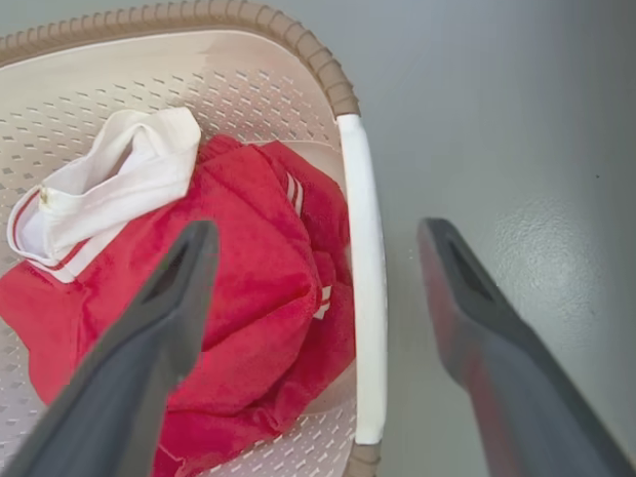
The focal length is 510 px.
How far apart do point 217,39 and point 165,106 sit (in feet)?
0.234

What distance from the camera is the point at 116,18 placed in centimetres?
20.9

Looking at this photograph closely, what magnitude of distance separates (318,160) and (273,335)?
102 mm

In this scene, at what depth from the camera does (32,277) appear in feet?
0.945

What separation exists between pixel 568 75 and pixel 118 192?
0.849 ft

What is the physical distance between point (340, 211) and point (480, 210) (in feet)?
0.278

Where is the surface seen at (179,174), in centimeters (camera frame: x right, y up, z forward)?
(-7.2, 3.3, 25.8)

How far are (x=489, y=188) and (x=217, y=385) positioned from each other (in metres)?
0.186

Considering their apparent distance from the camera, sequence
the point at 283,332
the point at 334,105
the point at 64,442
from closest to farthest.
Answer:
1. the point at 64,442
2. the point at 334,105
3. the point at 283,332

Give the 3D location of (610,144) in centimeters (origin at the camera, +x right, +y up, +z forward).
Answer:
(16.2, 5.2, 27.9)

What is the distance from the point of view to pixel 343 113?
177mm

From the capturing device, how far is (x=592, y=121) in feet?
0.928

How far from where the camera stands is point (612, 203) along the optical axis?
10.94 inches

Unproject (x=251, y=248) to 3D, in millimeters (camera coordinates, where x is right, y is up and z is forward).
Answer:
(-33, -5, 251)

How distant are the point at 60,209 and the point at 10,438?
14.9 centimetres

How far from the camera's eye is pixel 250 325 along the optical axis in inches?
9.65

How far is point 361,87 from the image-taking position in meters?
0.320

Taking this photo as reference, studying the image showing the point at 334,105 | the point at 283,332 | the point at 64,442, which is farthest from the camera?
the point at 283,332

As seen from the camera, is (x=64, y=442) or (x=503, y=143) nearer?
(x=64, y=442)

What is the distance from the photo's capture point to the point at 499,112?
0.976ft

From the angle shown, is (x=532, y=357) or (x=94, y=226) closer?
(x=532, y=357)

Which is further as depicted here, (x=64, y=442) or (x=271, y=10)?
(x=271, y=10)

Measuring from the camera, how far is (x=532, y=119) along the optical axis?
0.959 ft
